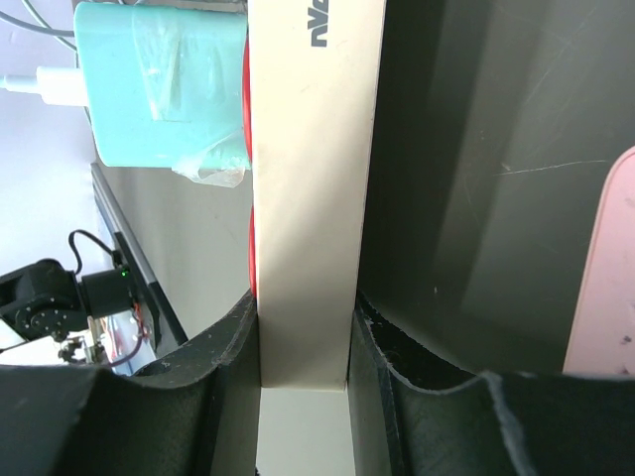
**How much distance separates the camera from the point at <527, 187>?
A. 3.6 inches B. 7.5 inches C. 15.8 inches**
A. 3.6 inches

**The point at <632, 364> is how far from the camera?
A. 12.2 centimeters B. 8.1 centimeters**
B. 8.1 centimeters

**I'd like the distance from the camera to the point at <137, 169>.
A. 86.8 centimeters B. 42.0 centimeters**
B. 42.0 centimeters

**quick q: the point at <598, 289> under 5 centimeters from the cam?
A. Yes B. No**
B. No

